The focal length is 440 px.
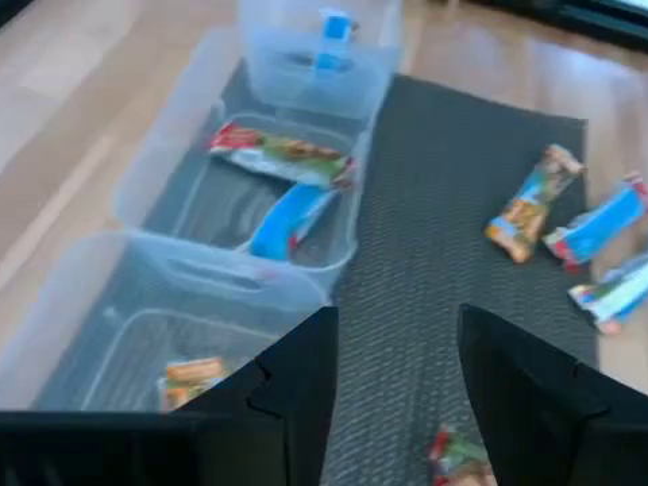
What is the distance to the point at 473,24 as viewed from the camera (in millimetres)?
536

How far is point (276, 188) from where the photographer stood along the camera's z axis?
0.367 m

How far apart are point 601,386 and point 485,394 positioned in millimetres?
25

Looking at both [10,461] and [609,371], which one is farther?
[609,371]

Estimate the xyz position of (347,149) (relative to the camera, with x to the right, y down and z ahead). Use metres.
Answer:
(0.022, -0.085, 0.397)

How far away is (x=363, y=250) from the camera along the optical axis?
1.128 ft

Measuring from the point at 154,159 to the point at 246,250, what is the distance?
0.117 m

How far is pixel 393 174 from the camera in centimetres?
38.8

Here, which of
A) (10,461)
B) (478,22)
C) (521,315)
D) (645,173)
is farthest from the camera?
(478,22)

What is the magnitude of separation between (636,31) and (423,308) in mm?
513

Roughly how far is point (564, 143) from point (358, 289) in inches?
11.16

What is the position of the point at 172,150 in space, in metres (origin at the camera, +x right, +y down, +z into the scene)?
(-0.128, -0.078, 0.376)

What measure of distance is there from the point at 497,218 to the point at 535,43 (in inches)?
12.26

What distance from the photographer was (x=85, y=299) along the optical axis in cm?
29.8

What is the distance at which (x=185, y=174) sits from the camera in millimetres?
364

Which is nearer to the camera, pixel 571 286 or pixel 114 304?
pixel 114 304

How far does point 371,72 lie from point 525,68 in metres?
0.247

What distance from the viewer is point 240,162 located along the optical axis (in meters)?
0.364

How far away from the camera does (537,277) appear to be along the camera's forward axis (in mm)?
348

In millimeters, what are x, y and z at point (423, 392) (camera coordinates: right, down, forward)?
(67, 100, 290)

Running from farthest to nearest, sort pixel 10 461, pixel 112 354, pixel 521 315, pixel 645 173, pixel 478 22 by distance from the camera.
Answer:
1. pixel 478 22
2. pixel 645 173
3. pixel 521 315
4. pixel 112 354
5. pixel 10 461

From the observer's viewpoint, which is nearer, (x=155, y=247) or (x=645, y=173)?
(x=155, y=247)

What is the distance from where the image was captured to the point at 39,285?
0.302 metres
